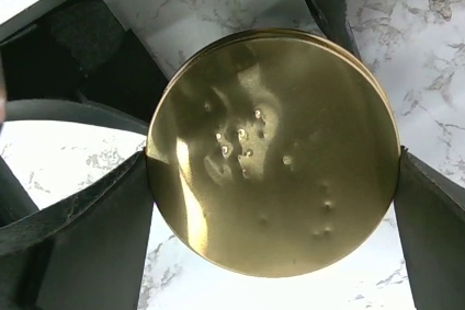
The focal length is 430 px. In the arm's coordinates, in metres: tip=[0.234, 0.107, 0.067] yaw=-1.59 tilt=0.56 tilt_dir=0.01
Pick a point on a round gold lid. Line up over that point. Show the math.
Round gold lid: at (273, 138)
Where the gripper would land: (276, 164)
Gap right in the image ~ 0.000 m
Gap up in the image ~ 0.013 m
Image right, in the arm's axes = (cos(yaw), sin(yaw)) = (cos(-1.59), sin(-1.59)) = (-0.019, -1.000)
Image up, in the arm's axes = (-sin(yaw), cos(yaw)) = (1.000, -0.019)
Move = gap right * image right + gap up * image up = 0.000 * (-0.019, -1.000) + 0.013 * (1.000, -0.019) = (0.013, 0.000) m
New position = tip + move = (0.234, 0.107) + (0.013, 0.000) = (0.247, 0.107) m
Length of the move = sqrt(0.013**2 + 0.000**2) = 0.013 m
Already lined up (within 0.02 m)? 0.013 < 0.02, so yes
